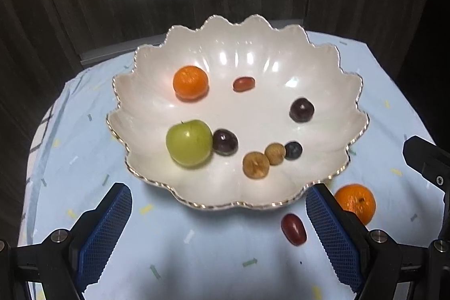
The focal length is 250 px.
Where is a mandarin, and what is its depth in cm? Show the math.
Pixel: (190, 82)
Edges: (172, 83), (209, 83)
Size in pixels = 209 - 172 = 37 px
Physical size: about 4.7 cm
Depth = focal length * physical size / size in pixels = 250 * 4.7 / 37 = 31.8 cm
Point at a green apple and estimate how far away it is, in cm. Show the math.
Pixel: (189, 143)
Edges: (184, 122), (195, 168)
Size in pixels = sqrt((195 - 184)^2 + (168 - 122)^2) = 47 px
Physical size: about 4.8 cm
Depth = focal length * physical size / size in pixels = 250 * 4.8 / 47 = 25.5 cm
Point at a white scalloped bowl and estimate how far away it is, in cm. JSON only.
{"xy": [322, 87], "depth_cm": 29.4}
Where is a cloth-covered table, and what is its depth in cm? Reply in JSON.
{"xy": [181, 267], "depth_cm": 19.7}
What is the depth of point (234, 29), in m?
0.345
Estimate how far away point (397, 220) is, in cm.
19.8
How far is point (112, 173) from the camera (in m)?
0.262
